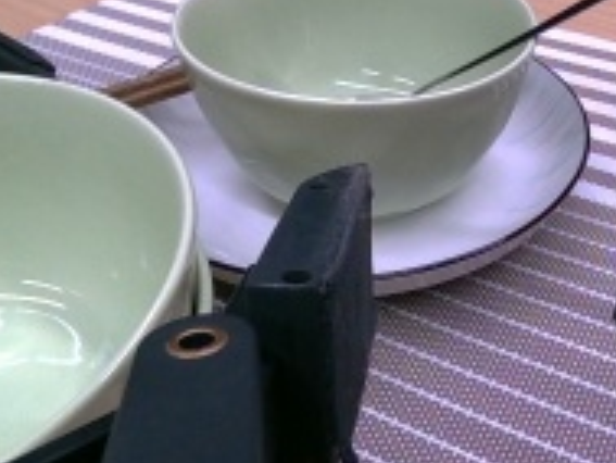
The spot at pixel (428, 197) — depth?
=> about 23.5 centimetres
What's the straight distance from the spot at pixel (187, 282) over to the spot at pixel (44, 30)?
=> about 33.1 centimetres
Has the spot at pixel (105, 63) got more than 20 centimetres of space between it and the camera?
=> yes
